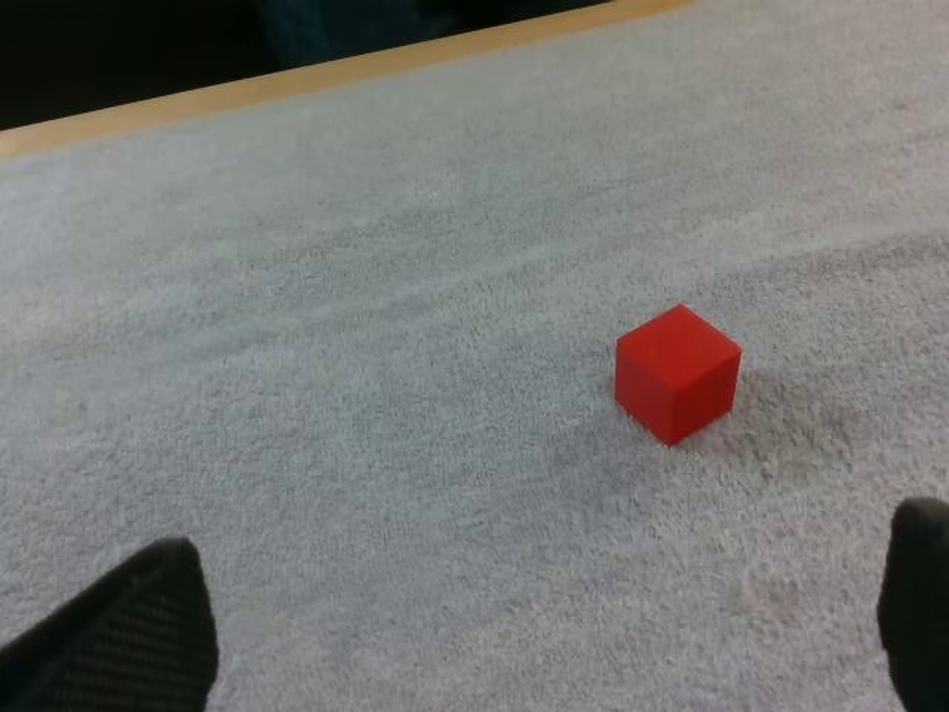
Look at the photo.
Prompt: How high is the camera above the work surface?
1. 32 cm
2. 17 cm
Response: 1

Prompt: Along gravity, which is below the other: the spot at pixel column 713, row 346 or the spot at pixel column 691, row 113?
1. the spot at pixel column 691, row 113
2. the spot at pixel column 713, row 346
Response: 1

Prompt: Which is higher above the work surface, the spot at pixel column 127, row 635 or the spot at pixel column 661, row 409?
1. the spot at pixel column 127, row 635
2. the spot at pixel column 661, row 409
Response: 1

